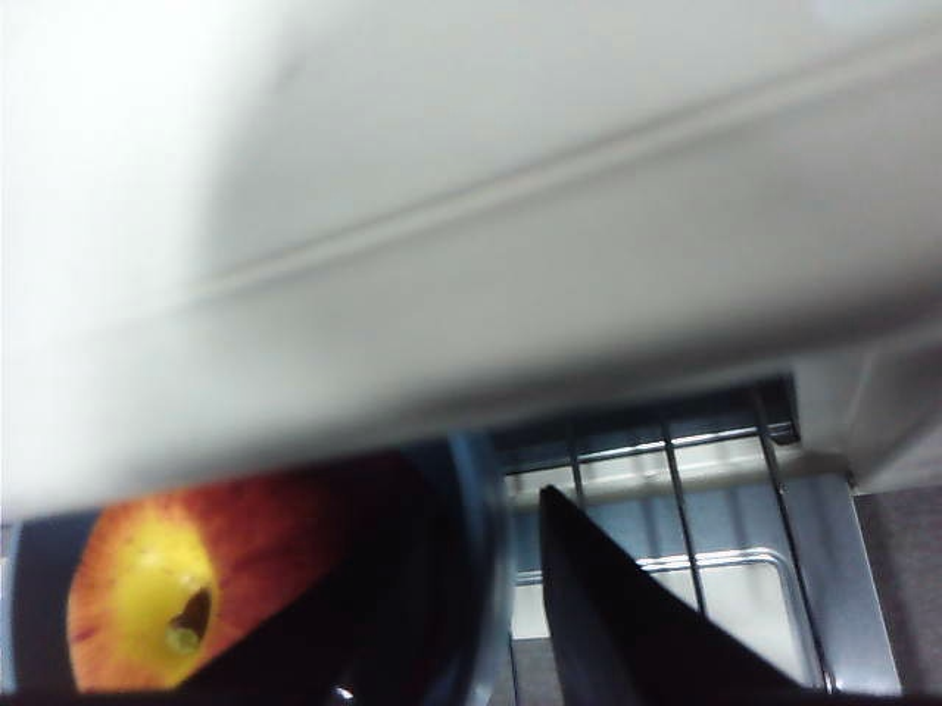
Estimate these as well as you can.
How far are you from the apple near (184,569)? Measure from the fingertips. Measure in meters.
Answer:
About 0.06 m from the apple near (184,569).
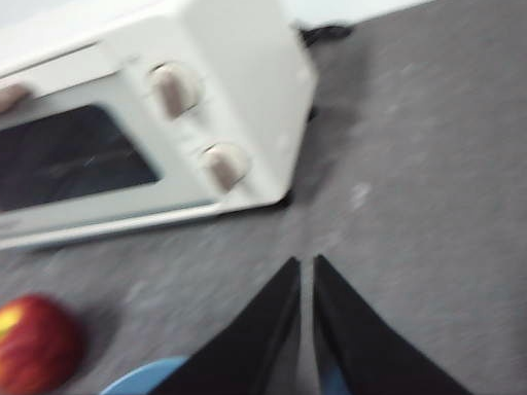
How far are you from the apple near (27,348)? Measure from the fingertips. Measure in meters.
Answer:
About 0.31 m from the apple near (27,348).
